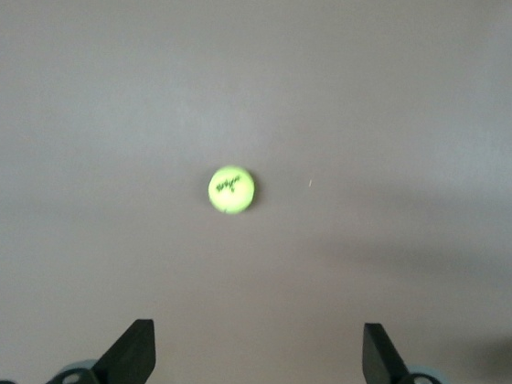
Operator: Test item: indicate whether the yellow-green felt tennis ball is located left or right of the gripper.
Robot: left
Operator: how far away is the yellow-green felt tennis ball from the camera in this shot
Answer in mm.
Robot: 518 mm
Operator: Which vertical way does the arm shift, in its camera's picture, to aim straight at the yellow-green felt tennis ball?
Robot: up
